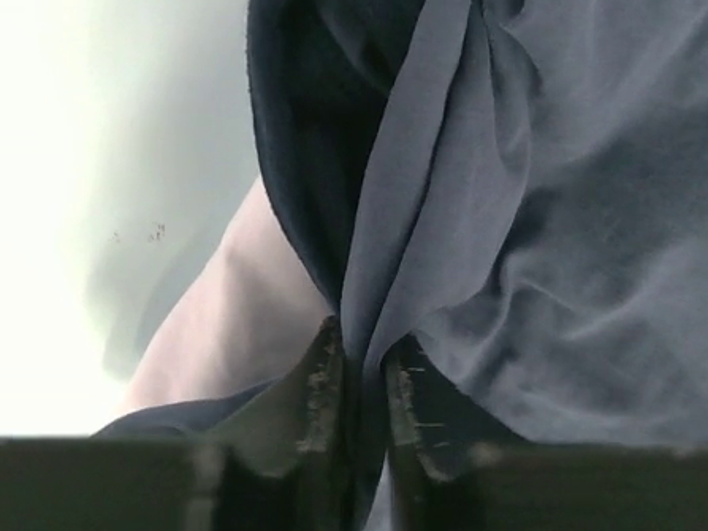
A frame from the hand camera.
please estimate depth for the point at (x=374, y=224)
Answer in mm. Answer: That's 133 millimetres.
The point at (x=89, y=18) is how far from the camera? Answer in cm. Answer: That's 17.0 centimetres.
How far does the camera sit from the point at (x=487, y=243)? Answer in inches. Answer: Estimated at 6.6 inches.
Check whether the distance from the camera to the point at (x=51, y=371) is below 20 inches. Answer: Yes.
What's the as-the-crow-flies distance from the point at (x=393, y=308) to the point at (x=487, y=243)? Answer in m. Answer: Roughly 0.047 metres.
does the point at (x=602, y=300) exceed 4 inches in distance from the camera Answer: Yes.
